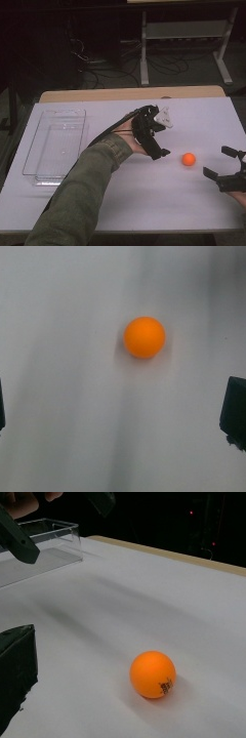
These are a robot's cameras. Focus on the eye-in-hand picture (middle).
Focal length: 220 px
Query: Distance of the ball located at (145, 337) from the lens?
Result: 20.5 cm
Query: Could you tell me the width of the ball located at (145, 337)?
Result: 4.0 cm
